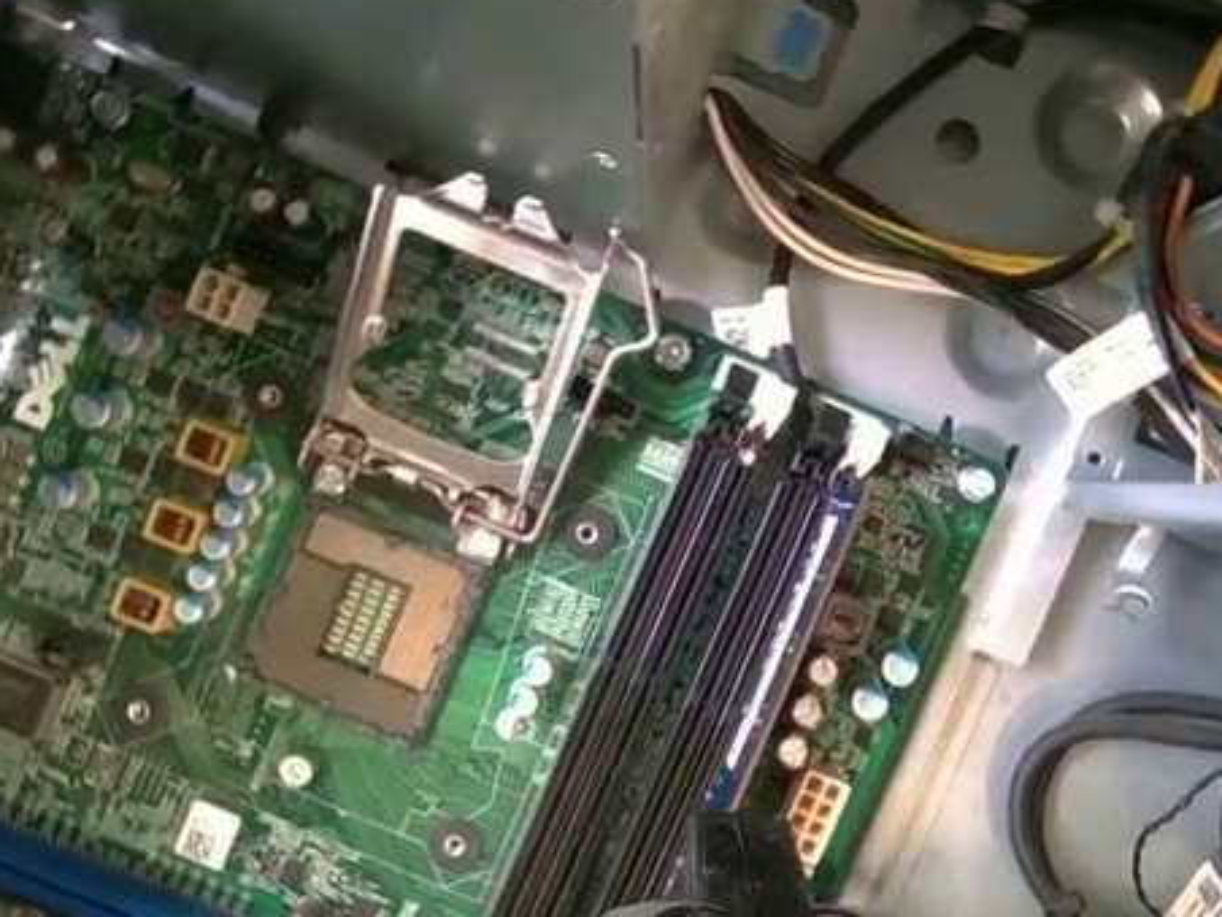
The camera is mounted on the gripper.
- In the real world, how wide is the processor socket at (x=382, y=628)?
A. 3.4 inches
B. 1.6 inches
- B
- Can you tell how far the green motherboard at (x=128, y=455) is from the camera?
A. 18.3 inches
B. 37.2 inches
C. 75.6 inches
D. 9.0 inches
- D
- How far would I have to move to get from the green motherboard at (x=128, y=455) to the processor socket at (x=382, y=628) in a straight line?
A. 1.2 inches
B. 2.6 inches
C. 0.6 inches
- B
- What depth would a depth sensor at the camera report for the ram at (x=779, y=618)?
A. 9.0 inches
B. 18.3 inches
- A
